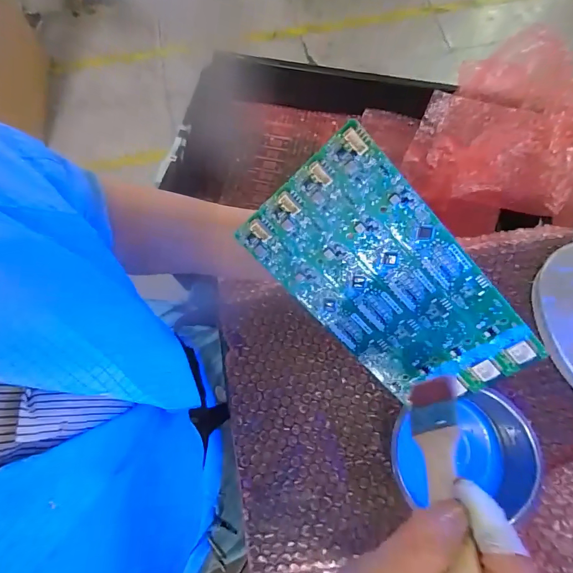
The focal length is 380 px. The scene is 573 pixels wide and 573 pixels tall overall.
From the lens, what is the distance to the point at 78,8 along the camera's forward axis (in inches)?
71.72

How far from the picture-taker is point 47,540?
0.543 feet

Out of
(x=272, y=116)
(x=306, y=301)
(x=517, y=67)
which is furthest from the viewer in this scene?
(x=272, y=116)

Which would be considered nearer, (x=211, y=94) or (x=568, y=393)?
(x=568, y=393)

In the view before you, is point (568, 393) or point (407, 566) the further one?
point (568, 393)

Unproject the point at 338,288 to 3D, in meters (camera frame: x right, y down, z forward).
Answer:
(0.035, 0.002, 0.254)

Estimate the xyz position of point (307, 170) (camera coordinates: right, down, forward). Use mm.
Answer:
(12, -68, 223)

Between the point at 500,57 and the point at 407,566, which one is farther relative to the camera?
the point at 500,57

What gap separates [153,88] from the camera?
5.397 feet

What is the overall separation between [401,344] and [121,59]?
6.453 ft

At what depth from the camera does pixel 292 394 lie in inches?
15.66

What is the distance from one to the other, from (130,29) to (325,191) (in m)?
2.026

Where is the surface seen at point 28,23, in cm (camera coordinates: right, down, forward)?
(-121.8, -124.1, 178.2)

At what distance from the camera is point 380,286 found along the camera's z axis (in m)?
0.250

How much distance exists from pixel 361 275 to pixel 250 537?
0.274 metres

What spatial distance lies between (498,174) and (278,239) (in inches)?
18.39

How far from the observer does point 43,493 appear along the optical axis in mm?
169

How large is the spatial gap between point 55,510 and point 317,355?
275 millimetres

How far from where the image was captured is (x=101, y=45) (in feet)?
5.750

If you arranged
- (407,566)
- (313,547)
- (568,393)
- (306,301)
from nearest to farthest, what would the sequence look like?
(407,566) → (306,301) → (313,547) → (568,393)

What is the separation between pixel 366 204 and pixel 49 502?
0.723 ft

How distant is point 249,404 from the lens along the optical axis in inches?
15.48

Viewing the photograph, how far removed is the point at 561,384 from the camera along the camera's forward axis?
1.331ft
